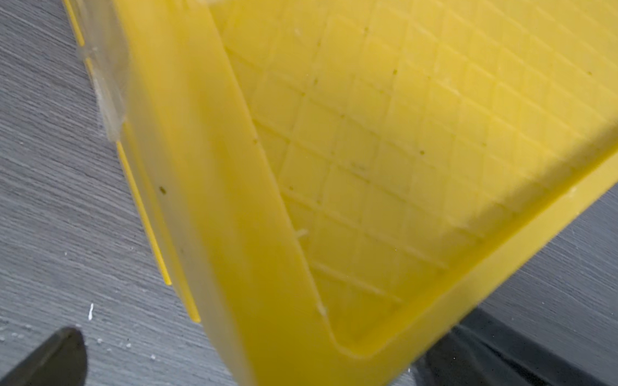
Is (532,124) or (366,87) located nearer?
(366,87)

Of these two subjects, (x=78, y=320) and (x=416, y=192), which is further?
(x=78, y=320)

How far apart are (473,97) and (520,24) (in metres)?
0.033

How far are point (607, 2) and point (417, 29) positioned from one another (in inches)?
3.51

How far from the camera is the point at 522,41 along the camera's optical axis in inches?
4.70

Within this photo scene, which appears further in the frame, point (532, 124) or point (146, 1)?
point (532, 124)

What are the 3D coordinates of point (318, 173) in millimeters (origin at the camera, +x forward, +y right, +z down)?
(84, 2, -5)

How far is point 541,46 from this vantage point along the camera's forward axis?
4.85 inches

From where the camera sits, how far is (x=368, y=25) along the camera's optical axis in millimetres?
94

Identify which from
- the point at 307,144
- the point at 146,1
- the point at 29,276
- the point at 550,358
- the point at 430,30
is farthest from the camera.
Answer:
the point at 29,276

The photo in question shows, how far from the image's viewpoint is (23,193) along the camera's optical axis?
0.720ft

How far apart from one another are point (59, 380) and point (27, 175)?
19.7 cm

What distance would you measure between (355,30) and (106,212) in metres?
0.225

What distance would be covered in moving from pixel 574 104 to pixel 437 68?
0.052m

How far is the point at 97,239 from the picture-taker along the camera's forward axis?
241 millimetres

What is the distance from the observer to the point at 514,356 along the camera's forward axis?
0.159 m

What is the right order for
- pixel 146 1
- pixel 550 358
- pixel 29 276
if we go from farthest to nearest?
pixel 29 276, pixel 550 358, pixel 146 1

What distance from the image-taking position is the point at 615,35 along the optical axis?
141 mm

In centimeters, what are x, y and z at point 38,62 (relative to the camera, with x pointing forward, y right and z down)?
(22.6, -19.3, -8.6)

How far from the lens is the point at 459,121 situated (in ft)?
0.344

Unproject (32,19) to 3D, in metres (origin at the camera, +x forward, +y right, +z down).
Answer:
(0.225, -0.200, -0.117)

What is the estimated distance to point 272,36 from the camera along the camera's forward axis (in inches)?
3.15
